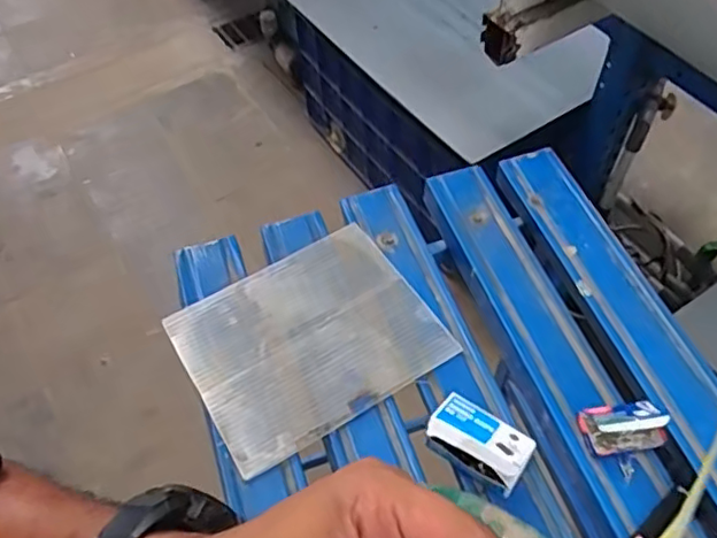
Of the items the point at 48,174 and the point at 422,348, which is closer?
the point at 422,348

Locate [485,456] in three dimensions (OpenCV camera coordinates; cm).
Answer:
(10.9, 16.1, 56.7)

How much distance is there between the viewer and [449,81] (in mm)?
1539

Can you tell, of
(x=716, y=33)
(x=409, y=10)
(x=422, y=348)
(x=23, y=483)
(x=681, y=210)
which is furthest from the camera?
(x=681, y=210)

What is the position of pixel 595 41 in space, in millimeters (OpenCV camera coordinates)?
(497, -476, 1387)

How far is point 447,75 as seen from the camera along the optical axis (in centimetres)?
153.4

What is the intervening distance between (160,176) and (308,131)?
1.494ft

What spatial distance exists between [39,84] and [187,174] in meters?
0.675

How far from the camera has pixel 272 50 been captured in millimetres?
2066

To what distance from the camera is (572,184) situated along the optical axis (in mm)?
802

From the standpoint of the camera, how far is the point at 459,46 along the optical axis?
58.79 inches

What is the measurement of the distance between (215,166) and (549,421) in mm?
1532

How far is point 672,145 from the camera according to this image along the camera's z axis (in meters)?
1.828

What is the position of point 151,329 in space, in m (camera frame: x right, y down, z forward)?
(-0.525, 0.153, 1.675)

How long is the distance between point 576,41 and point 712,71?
46.2cm

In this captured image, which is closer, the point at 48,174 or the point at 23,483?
the point at 23,483

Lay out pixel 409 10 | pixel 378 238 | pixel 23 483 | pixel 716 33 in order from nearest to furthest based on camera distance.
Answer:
1. pixel 23 483
2. pixel 378 238
3. pixel 716 33
4. pixel 409 10

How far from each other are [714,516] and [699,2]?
2.256ft

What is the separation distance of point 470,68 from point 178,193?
89.0cm

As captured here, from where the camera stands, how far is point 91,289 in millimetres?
1760

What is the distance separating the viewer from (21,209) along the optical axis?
6.041 ft

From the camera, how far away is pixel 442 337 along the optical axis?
685 mm
